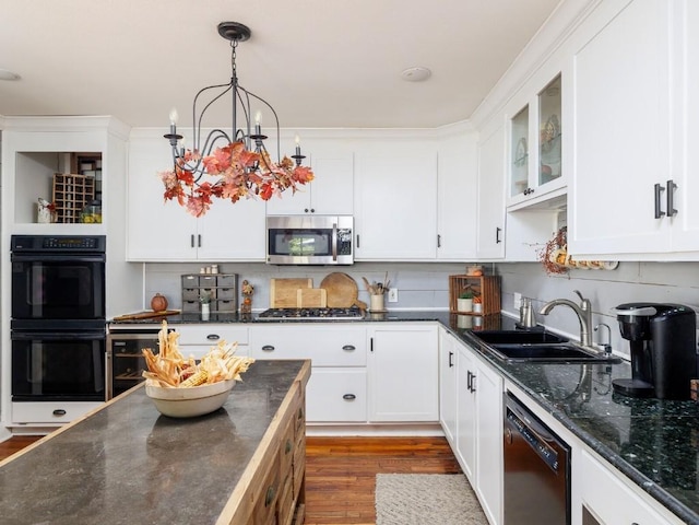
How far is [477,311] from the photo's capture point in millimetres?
3422

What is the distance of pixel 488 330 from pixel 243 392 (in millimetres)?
1613

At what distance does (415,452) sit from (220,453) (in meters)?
2.21

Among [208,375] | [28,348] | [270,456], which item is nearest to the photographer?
[270,456]

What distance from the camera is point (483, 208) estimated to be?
3.19 meters

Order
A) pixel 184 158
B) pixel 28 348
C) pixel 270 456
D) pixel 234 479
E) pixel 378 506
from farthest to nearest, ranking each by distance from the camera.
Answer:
pixel 28 348 > pixel 378 506 > pixel 184 158 > pixel 270 456 > pixel 234 479

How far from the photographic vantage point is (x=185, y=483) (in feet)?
3.23

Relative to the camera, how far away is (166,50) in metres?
2.21

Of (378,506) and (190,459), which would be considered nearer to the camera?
(190,459)

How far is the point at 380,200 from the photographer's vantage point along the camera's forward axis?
3.50 metres

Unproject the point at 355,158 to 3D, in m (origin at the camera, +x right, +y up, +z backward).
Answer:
(0.05, 0.86, -3.50)

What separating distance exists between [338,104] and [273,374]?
75.8 inches

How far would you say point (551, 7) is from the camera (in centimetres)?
183

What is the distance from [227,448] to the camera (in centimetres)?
117

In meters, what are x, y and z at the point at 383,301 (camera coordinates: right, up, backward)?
(0.30, -0.34, -3.74)

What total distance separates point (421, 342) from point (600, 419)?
2.04 meters

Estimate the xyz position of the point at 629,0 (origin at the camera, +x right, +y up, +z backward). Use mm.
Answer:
(892, 833, -1353)

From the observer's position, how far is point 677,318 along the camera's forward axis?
1.36m

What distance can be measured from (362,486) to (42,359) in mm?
2544

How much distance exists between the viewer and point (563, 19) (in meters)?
1.79

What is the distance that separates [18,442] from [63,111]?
249 centimetres

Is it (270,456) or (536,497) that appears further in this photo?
(536,497)

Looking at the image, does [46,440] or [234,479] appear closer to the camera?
[234,479]
